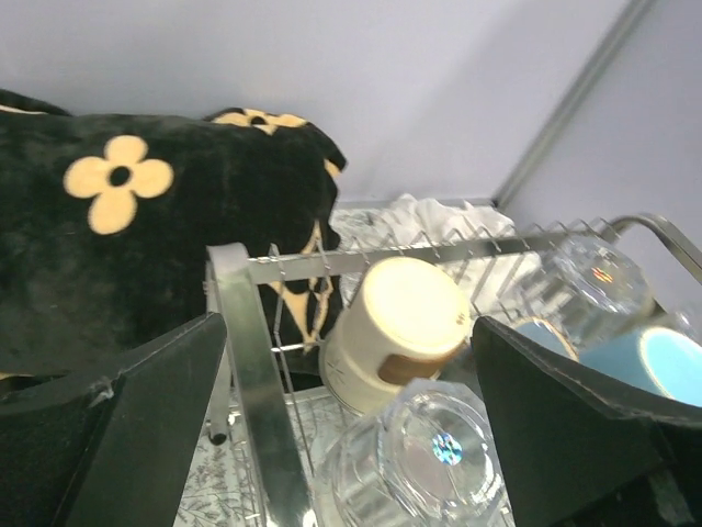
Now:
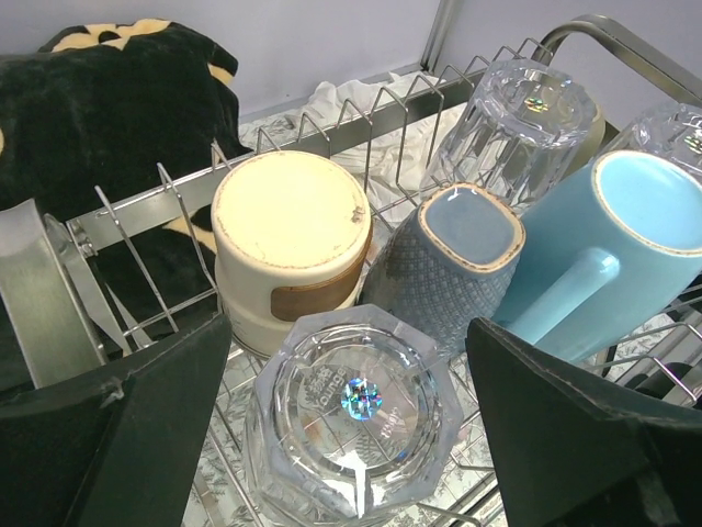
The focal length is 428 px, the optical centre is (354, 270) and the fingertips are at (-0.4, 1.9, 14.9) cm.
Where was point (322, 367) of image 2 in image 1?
[424, 417]
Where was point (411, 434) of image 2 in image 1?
[478, 485]
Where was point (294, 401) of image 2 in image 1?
[401, 435]
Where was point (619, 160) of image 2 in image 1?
[663, 336]
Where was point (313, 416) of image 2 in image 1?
[412, 450]
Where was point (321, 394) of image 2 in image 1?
[421, 436]
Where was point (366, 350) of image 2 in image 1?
[456, 416]
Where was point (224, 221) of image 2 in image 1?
[369, 296]
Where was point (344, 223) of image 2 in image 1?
[450, 322]
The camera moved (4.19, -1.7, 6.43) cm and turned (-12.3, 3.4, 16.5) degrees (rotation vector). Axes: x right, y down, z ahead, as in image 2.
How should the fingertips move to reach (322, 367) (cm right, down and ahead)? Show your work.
Match in image 1: (424, 417)
Lens distortion: small
Without the rotation = (424, 417) rotated by (12.3, -3.4, -16.5) degrees = (420, 300)
Shift in x = 420 - 322 = 98 px
Pixels from centre = 420 - 354 = 66 px
Depth = (focal length × move right - pixels from centre × move ahead) / shift = (428 × 4.19 - 66 × 6.43) / 98 = (1793.32 - 424.38) / 98 = 1368.94 / 98 = 14.0 cm
Right of the camera = (x - centre x) × depth / focal length = (322 - 354) × 14.0 / 428 = -1.0 cm
Down from the camera = (y - centre y) × depth / focal length = (367 - 270) × 14.0 / 428 = 3.2 cm
From the fingertips = (right, down, depth) - fingertips = (-1.0, 3.2, 14.0) - (-0.4, 1.9, 14.9) = (-0.6, 1.3, -0.9) cm
Is that point where the fingertips would close? yes
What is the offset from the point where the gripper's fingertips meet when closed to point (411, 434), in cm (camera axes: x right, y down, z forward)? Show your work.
Match in image 1: (478, 485)
Lens distortion: small
Without the rotation = (478, 485) rotated by (12.3, -3.4, -16.5) degrees = (482, 343)
Shift in y = 343 - 434 = -91 px
Pixels from centre = 343 - 270 = 73 px
Depth = (focal length × move down - pixels from centre × move ahead) / shift = (428 × (-1.7) - 73 × 6.43) / (-91) = (-727.6 - 469.39) / (-91) = -1196.99 / (-91) = 13.2 cm
Right of the camera = (x - centre x) × depth / focal length = (411 - 354) × 13.2 / 428 = 1.8 cm
Down from the camera = (y - centre y) × depth / focal length = (434 - 270) × 13.2 / 428 = 5.1 cm
From the fingertips = (right, down, depth) - fingertips = (1.8, 5.1, 13.2) - (-0.4, 1.9, 14.9) = (2.2, 3.2, -1.7) cm
Is that point where the fingertips would close? maybe
